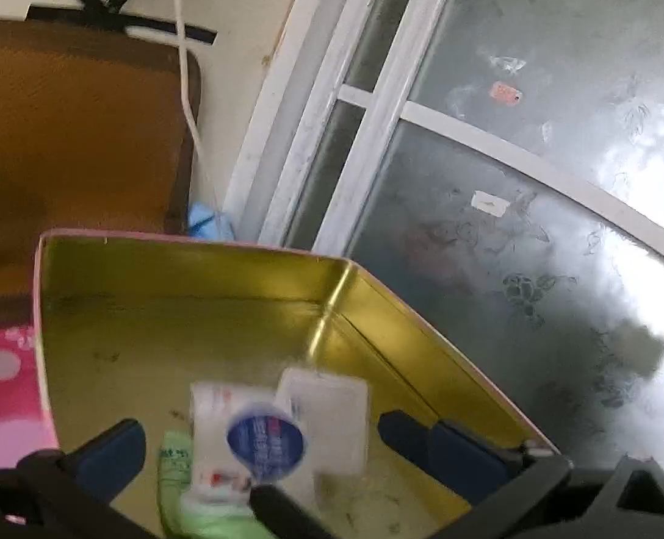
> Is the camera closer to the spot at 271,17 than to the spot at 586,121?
no
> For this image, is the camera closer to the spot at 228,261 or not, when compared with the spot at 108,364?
no
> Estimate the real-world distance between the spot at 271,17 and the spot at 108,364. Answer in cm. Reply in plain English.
I'd say 47.7 cm.
